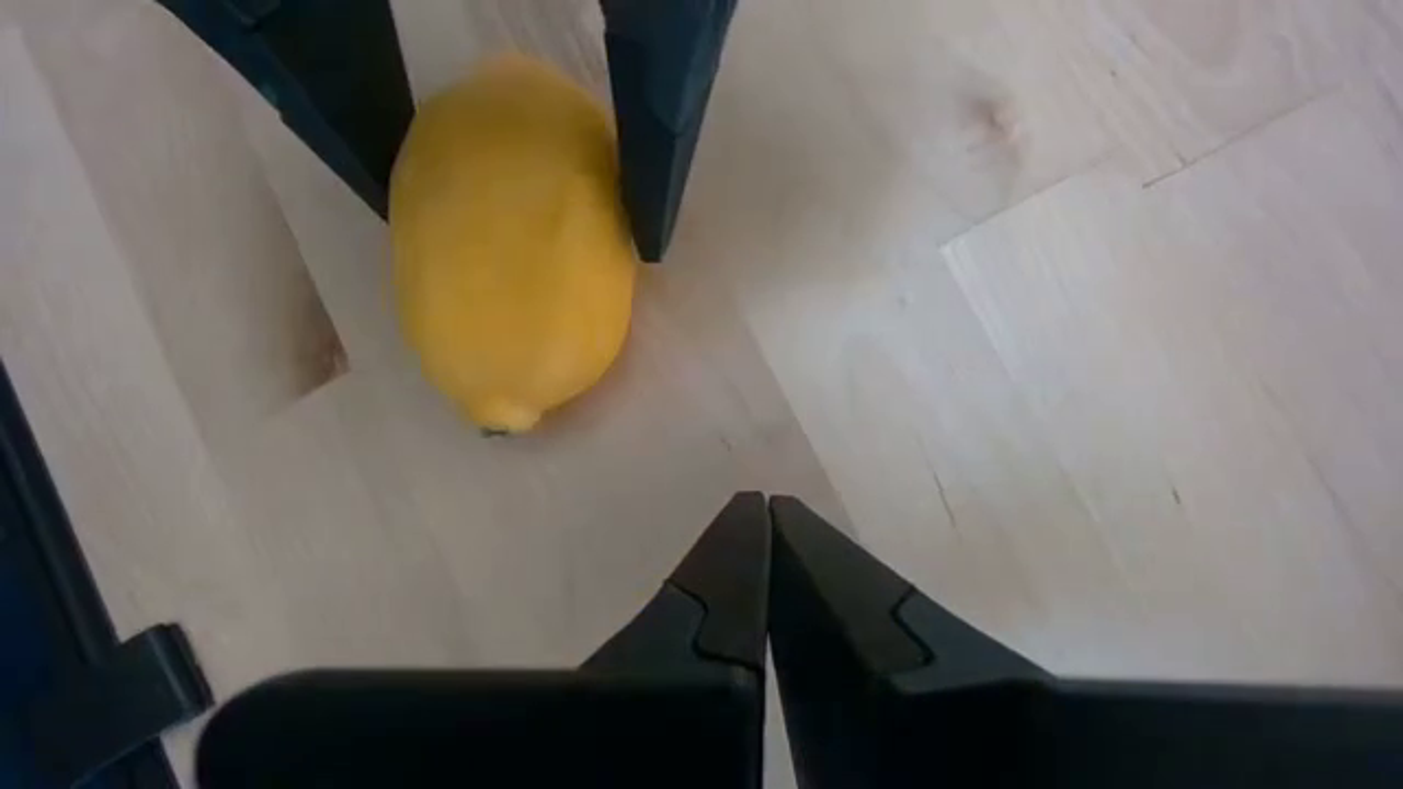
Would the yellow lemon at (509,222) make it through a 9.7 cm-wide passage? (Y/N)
Y.
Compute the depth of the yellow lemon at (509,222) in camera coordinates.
Approx. 5.2 in.
